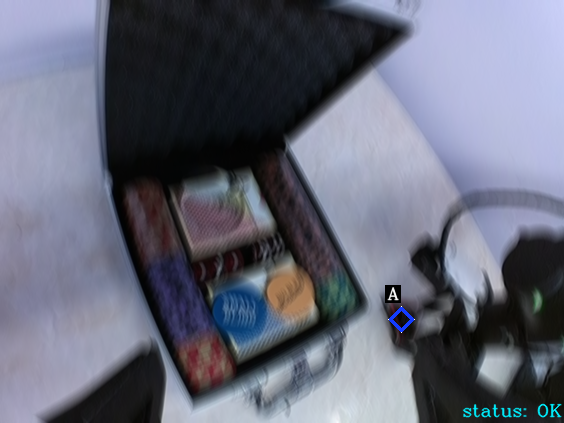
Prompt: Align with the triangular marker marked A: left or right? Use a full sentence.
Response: To line up with the triangular marker marked A, the gripper must shift right.

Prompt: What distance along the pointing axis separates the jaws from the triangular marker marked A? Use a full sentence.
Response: In the gripper's forward direction, the gap from the tips to the triangular marker marked A measures 7.4 inches.

